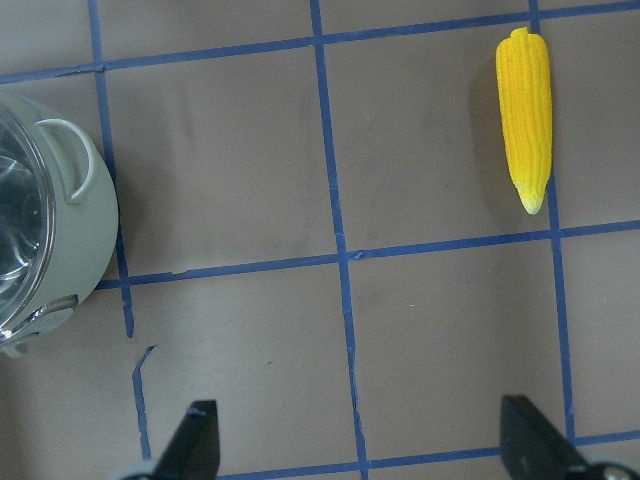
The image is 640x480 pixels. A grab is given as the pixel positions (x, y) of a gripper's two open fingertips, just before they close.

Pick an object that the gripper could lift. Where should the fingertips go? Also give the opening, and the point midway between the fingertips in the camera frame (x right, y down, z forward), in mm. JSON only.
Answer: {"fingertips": [[481, 130], [560, 110]], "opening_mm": 86, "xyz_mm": [210, -128, 488]}

